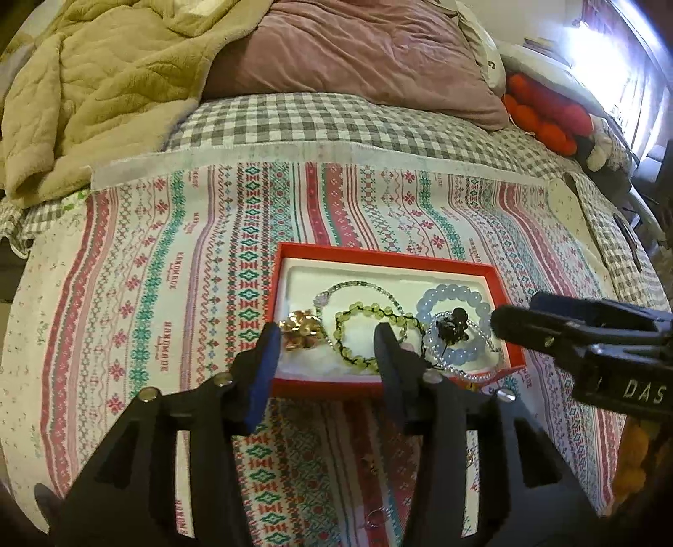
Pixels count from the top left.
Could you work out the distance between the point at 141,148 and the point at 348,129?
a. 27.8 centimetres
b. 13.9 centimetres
a
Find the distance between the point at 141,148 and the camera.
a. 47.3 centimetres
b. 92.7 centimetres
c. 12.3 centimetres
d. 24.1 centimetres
d
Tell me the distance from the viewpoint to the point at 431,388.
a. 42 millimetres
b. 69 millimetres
b
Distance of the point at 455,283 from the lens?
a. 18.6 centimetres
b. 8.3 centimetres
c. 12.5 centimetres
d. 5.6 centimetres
a
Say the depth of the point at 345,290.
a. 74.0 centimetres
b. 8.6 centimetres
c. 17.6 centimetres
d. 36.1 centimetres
c
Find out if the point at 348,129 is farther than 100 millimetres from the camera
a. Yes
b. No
a
